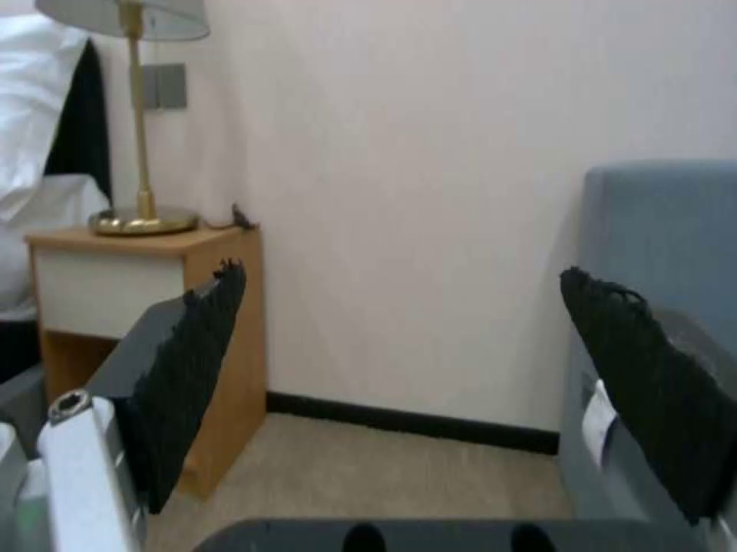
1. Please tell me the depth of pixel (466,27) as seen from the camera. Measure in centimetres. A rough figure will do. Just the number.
89
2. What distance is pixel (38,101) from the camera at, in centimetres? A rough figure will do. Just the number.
95
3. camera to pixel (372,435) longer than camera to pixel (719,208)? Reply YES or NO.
YES.
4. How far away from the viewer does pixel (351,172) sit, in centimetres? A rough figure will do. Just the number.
100
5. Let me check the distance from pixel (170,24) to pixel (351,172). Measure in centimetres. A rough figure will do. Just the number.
50
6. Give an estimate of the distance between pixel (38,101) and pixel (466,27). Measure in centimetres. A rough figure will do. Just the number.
109
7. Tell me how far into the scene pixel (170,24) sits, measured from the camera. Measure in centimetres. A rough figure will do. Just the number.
86
